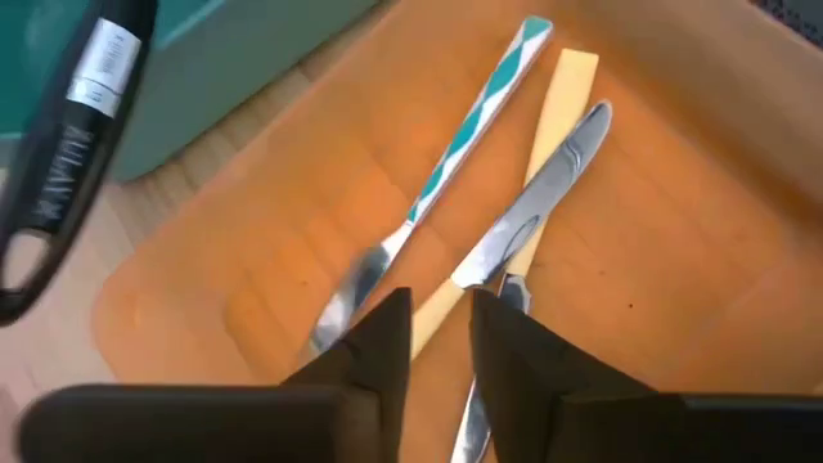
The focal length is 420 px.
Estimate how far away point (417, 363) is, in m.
0.201
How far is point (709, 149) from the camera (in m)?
0.188
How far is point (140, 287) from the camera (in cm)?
17.2
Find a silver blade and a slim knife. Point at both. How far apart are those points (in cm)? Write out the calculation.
Silver blade: pixel (509, 232), depth ≈ 18.8 cm
Slim knife: pixel (570, 89), depth ≈ 19.4 cm
Difference in the image plane ≈ 7.3 cm
Depth difference = 19.4 - 18.8 = 0.6 cm
Total distance = sqrt(difference in the image plane^2 + depth difference^2) = sqrt(7.3^2 + 0.6^2) = 7.3 cm
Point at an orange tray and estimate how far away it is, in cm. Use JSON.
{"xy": [675, 277], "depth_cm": 18.5}
